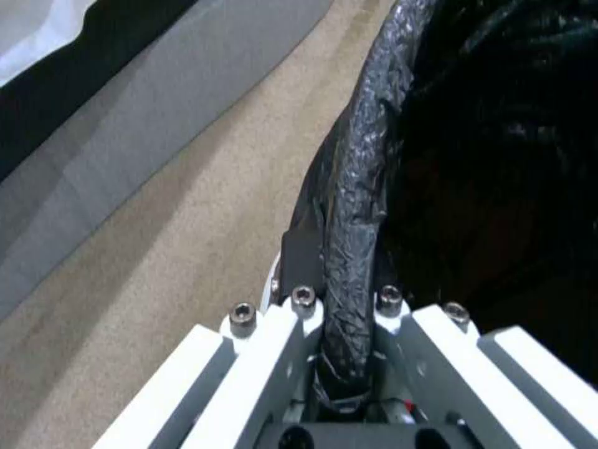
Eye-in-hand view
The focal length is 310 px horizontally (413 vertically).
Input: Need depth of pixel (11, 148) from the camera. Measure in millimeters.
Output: around 319 mm
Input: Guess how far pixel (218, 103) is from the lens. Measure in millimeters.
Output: around 635 mm
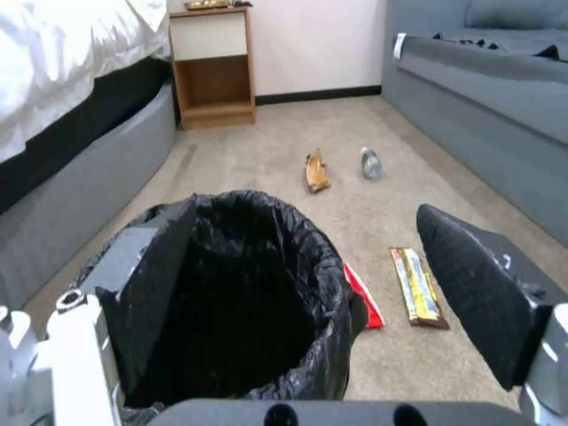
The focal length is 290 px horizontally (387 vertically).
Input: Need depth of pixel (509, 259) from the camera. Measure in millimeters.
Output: around 92 mm
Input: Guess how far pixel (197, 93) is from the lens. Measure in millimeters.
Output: around 1721 mm
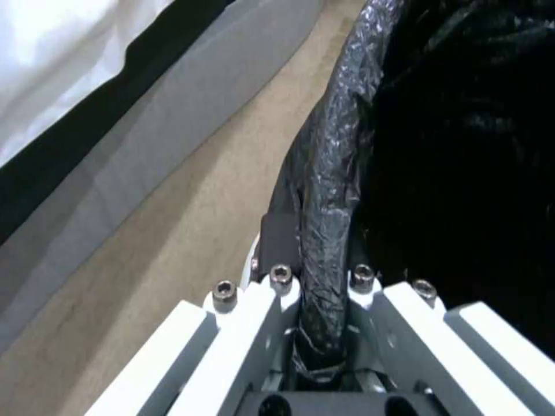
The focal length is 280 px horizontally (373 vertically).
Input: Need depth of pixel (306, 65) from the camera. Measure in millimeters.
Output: around 842 mm
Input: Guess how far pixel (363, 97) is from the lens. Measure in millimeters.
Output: around 106 mm
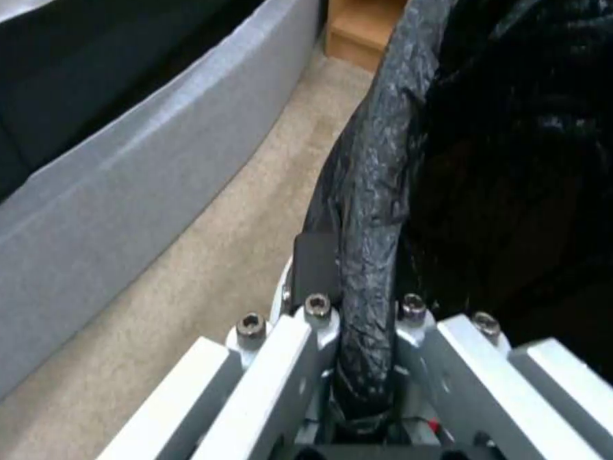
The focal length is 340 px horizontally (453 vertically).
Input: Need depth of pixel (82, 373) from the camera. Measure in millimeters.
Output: around 465 mm
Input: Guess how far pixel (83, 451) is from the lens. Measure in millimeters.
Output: around 418 mm
